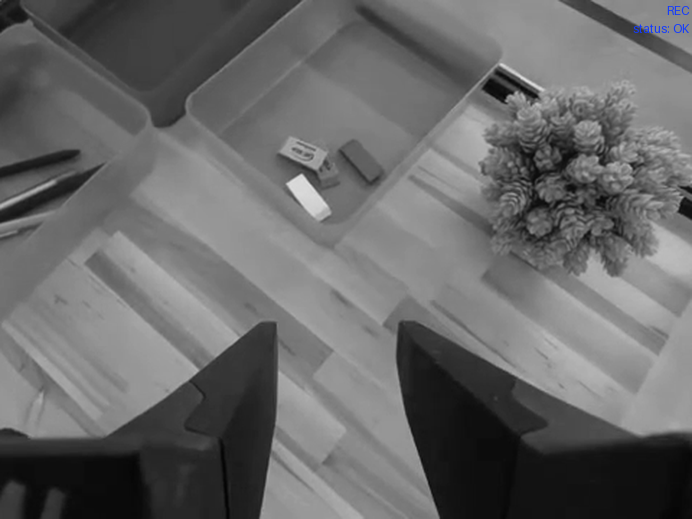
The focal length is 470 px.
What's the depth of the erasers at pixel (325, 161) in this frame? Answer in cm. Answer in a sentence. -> The photo places the erasers at pixel (325, 161) at a depth of 46.0 cm.
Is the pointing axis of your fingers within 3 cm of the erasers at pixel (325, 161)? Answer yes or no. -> yes
